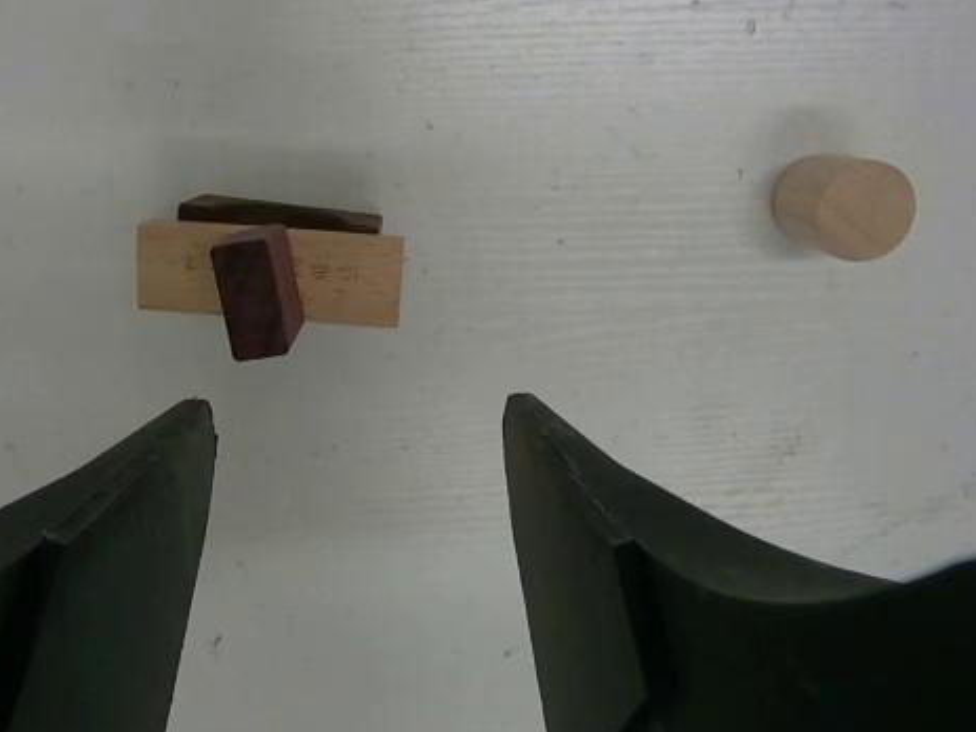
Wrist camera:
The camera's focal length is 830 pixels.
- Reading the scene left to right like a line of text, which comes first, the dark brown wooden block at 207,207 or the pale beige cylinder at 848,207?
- the dark brown wooden block
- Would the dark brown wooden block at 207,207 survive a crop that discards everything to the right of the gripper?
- yes
